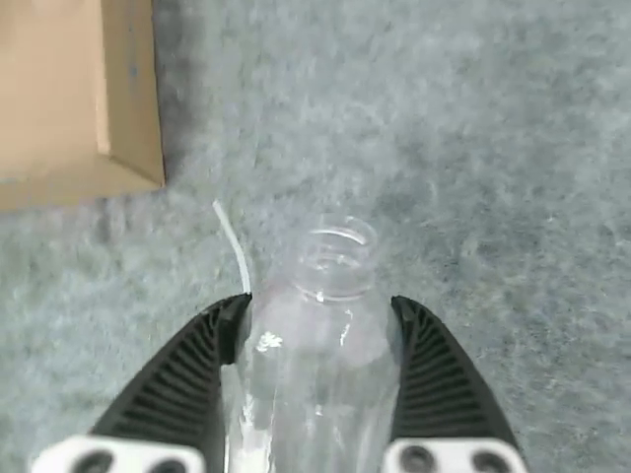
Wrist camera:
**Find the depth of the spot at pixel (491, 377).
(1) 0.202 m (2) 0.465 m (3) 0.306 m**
(1)

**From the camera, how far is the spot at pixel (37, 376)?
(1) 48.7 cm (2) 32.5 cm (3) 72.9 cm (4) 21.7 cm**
(4)

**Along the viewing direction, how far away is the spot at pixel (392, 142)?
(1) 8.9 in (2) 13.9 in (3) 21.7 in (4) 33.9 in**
(1)

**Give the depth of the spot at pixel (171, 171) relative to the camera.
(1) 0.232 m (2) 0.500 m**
(1)

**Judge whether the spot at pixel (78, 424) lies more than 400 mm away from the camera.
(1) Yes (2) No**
(2)

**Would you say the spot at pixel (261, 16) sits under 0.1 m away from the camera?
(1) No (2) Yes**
(1)

